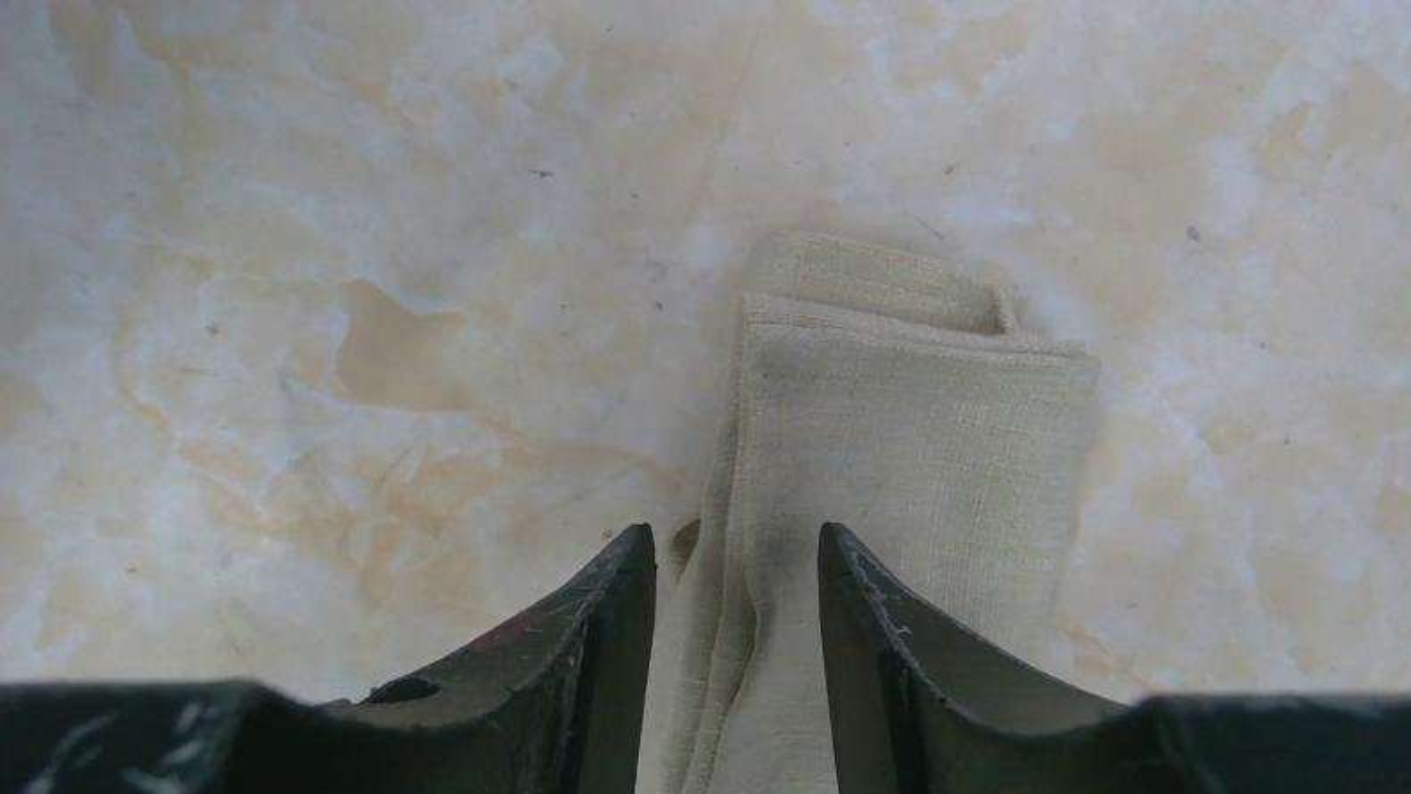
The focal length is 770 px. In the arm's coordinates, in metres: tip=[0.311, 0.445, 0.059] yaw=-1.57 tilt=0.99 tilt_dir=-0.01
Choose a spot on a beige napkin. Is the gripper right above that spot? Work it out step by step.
Beige napkin: at (905, 427)
Spot straight below the gripper: (736, 539)
Offset right in the image ≈ 0.035 m
Offset up in the image ≈ 0.023 m
Image right, in the arm's axes = (cos(yaw), sin(yaw)) = (cos(-1.57), sin(-1.57)) = (0.001, -1.000)
Image up, in the arm's axes = (-sin(yaw), cos(yaw)) = (1.000, 0.001)
Move = offset right × image right + offset up × image up = 0.035 × (0.001, -1.000) + 0.023 × (1.000, 0.001) = (0.023, -0.035) m
Goal = tip + move = (0.311, 0.445) + (0.023, -0.035) = (0.334, 0.410) m
Length of the move = √(0.023² + (-0.035)²) = 0.042 m
Lined up (within 0.02 m)? 0.042 ≥ 0.02, so no
